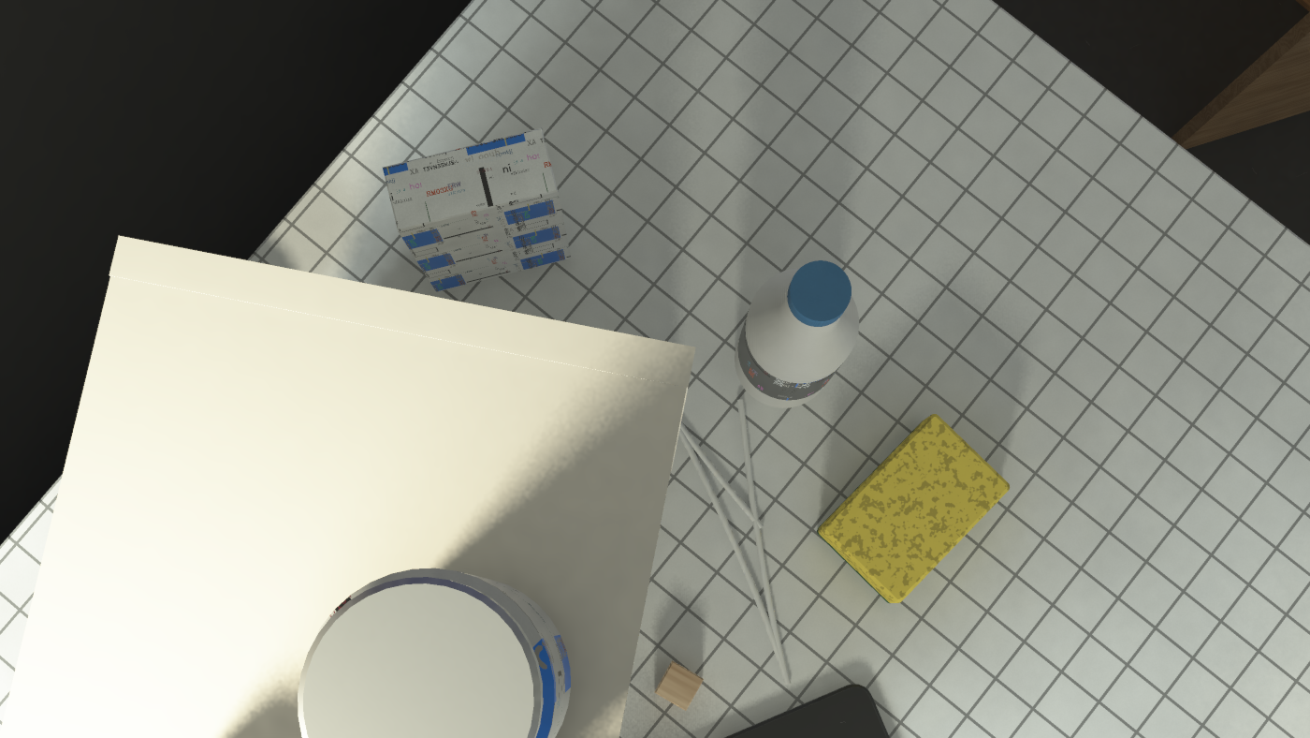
The z-distance from the camera to the box located at (479, 210) is 91.9 cm.
The z-distance from the camera to the cube located at (678, 686) is 103.6 cm.
The z-distance from the camera to the spot at (477, 240) is 98.2 cm.
The z-distance from the camera to the spot at (462, 583) is 54.1 cm.
The z-distance from the camera to the sponge located at (913, 509) is 103.7 cm.
The z-distance from the camera to the spot at (886, 530) is 103.5 cm.
